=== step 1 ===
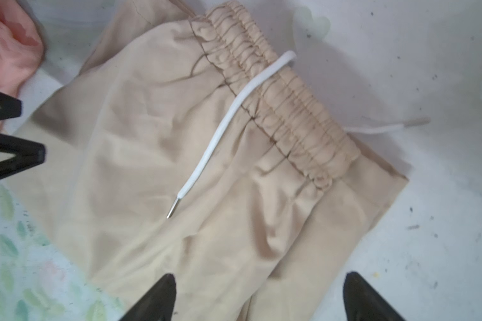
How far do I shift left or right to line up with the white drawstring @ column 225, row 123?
Looks like 1 inch to the left.

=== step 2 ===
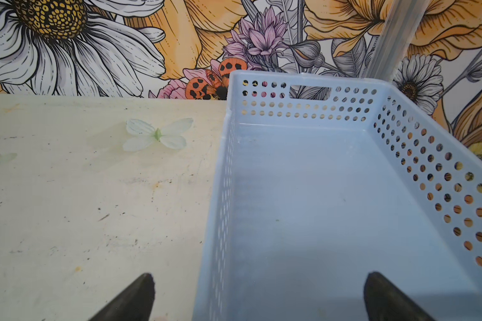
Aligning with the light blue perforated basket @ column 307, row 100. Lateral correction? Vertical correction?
The move is 3 inches to the right and 1 inch up.

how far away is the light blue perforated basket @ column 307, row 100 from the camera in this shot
It's 14 inches away.

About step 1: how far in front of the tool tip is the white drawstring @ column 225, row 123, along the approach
Looks like 4 inches.

